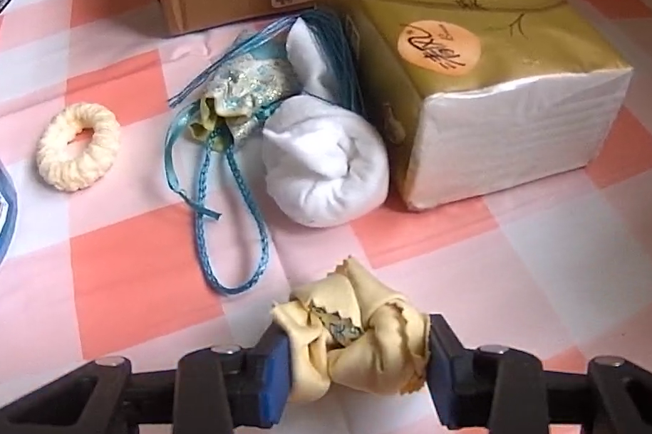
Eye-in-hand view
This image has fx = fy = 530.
Query: Printing this photo line by line beginning at the top, would the cream scrunchie at (65, 173) start printing later than the gold tissue pack at (488, 82)?
Result: yes
Query: Scanning the photo from left to right, which object comes up first: the gold tissue pack at (488, 82) or the cream scrunchie at (65, 173)?
Result: the cream scrunchie
Query: With a barrier placed midway between the cream scrunchie at (65, 173) and the gold tissue pack at (488, 82), which side of it in the image, right or left, would the arm reach to grab the gold tissue pack at (488, 82)?
Result: right
Query: If both were moved onto an empty tray, which would take up more of its surface, the cream scrunchie at (65, 173) or the gold tissue pack at (488, 82)?
Result: the gold tissue pack
